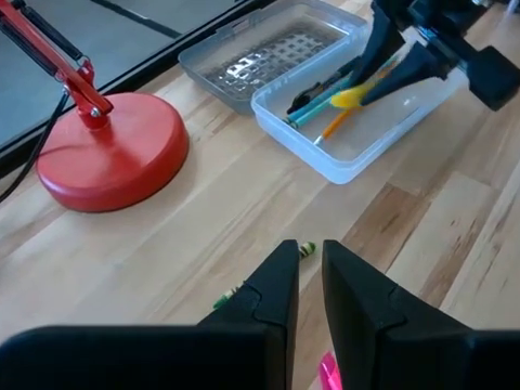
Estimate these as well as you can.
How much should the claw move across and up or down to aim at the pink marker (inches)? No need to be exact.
right 1 and down 5
